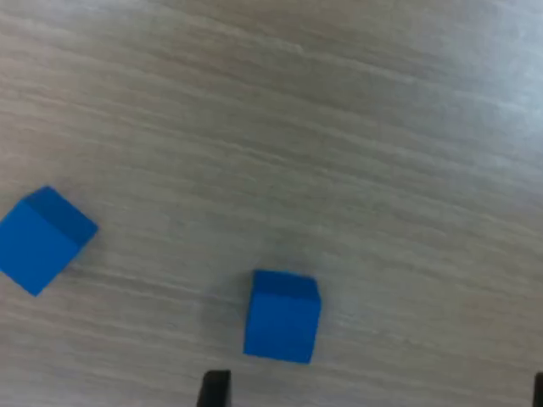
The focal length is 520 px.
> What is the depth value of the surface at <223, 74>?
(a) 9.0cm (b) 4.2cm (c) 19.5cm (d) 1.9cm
(c)
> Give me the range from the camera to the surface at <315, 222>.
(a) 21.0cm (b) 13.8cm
(a)
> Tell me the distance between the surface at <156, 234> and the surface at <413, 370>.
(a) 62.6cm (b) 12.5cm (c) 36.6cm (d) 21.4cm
(b)
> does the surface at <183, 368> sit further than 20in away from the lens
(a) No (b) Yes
(a)
